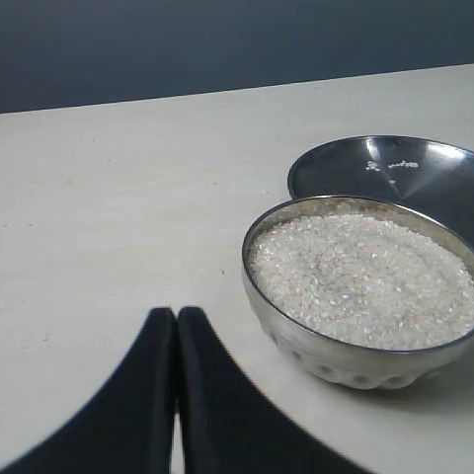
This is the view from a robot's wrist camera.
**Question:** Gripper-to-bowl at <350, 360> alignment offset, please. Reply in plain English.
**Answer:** The alignment correction needed for the bowl at <350, 360> in the end effector's frame is 3.4 inches right and 3.2 inches down.

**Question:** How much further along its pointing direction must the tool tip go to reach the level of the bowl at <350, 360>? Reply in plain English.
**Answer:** Only counting the approach direction, the bowl at <350, 360> is forward of the fingertip plane by 4.0 inches.

